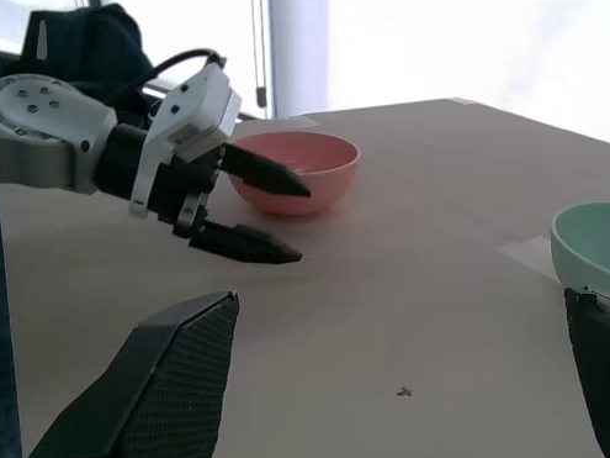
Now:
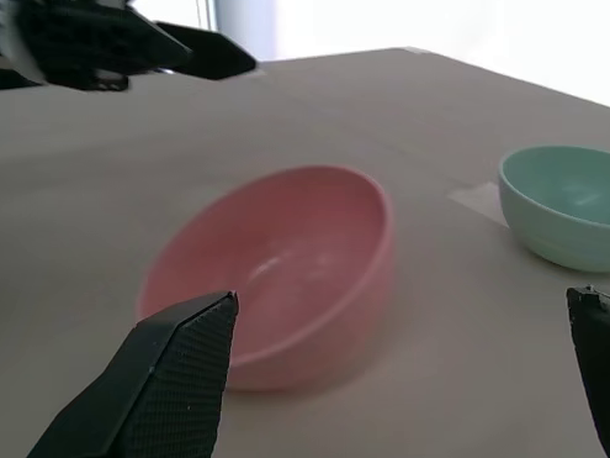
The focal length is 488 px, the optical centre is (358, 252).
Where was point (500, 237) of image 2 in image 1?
[551, 294]
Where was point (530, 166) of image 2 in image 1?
[582, 222]
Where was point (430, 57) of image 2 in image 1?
[479, 109]
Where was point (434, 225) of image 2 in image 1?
[483, 279]
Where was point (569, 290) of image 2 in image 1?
on the gripper
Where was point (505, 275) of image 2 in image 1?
[557, 334]
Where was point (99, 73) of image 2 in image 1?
moved
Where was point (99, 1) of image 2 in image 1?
moved
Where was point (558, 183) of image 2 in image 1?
out of view
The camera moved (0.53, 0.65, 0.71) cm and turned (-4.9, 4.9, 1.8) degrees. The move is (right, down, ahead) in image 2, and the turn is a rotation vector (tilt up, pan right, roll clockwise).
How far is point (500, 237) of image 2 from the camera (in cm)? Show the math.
In image 1: (551, 294)
Lens distortion: small
Corrected for the turn = (551, 294) rotated by (4.9, -4.9, -1.8) degrees = (504, 246)
Disparity in y = 246 - 237 = 9 px, too small to triangulate
Estimated depth ≈ 35.5 cm
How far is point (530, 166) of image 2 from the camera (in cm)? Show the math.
In image 1: (582, 222)
Lens distortion: small
Corrected for the turn = (582, 222) rotated by (4.9, -4.9, -1.8) degrees = (533, 175)
Disparity in y = 175 - 166 = 9 px, too small to triangulate
Estimated depth ≈ 36.3 cm
